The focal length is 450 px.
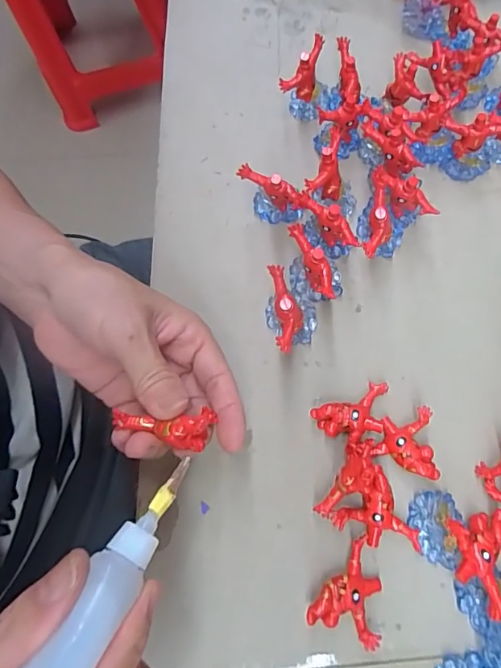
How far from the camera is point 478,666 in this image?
0.252 metres

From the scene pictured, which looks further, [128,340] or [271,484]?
[271,484]

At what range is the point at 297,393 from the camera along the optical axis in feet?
0.969

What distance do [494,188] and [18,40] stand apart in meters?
2.321

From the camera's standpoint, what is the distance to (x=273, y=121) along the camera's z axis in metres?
0.341

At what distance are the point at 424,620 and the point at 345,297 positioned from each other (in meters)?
0.187

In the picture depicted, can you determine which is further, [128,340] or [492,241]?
[492,241]

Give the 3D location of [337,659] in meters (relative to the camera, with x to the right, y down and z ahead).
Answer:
(0.050, 0.165, 0.264)

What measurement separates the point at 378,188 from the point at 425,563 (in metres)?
0.222

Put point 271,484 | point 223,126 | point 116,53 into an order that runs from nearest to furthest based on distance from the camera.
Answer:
point 271,484 < point 223,126 < point 116,53

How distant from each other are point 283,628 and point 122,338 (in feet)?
0.582

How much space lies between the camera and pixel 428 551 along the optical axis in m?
0.265

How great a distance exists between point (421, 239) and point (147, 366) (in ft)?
0.672

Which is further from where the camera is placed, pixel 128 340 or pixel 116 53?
pixel 116 53

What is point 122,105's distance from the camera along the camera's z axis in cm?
115.7

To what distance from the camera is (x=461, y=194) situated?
31.1 centimetres

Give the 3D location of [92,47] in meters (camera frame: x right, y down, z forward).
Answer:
(-0.470, -0.877, 1.306)

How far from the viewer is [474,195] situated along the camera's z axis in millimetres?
309

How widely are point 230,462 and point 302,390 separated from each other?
0.197 ft

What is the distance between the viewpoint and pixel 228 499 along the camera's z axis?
287 mm

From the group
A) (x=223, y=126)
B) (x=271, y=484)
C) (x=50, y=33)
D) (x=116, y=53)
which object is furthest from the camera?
(x=116, y=53)

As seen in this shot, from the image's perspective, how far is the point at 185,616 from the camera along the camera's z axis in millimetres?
276

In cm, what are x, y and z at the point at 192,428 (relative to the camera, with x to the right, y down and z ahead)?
(-2.4, 4.0, 22.5)
